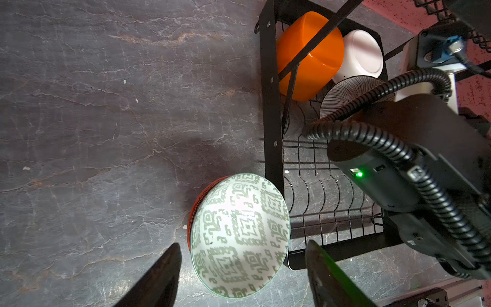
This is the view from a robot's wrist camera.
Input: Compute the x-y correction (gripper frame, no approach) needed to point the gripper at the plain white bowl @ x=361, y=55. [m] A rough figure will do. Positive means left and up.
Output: (-0.23, 0.09)
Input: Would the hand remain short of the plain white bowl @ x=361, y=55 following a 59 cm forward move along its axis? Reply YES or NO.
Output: NO
